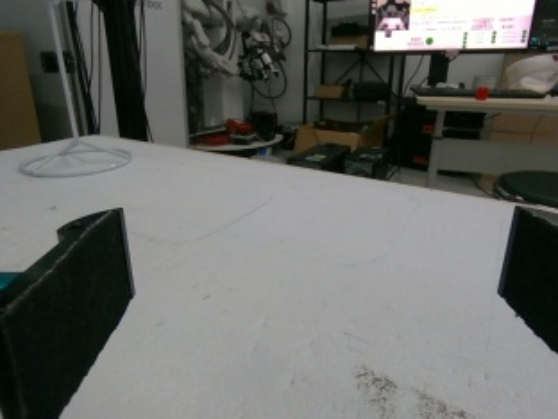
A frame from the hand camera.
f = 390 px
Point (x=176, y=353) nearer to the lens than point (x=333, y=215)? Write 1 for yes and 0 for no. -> 1
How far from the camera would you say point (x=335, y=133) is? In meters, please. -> 2.58
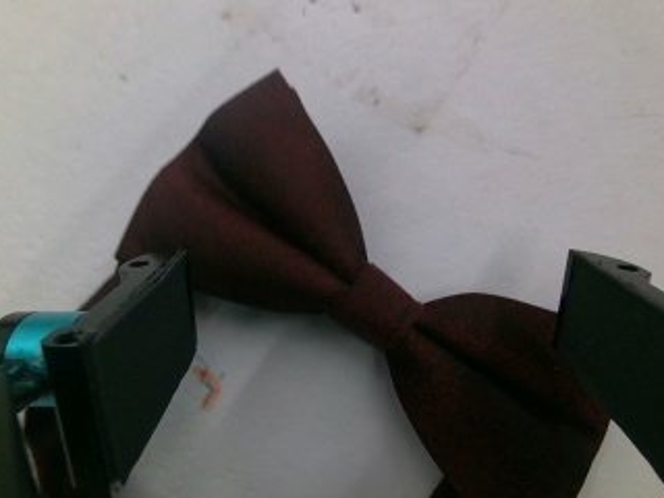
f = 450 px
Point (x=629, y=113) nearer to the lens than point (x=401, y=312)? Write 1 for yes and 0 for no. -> 0
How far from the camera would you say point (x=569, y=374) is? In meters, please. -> 0.09
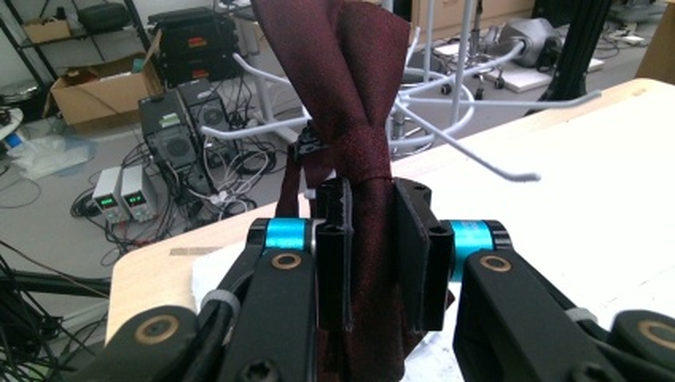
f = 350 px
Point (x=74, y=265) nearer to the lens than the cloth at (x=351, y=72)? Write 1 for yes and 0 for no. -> 0
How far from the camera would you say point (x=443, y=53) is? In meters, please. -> 2.60
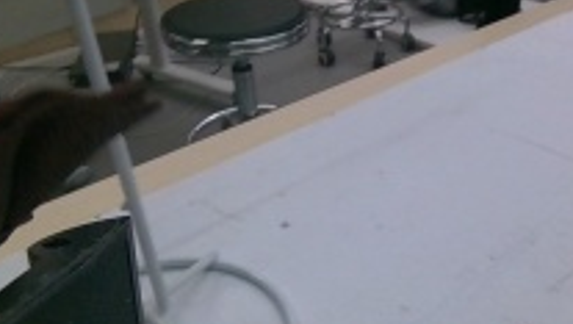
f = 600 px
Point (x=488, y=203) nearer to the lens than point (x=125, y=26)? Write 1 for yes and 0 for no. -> 1
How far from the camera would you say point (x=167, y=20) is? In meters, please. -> 1.33
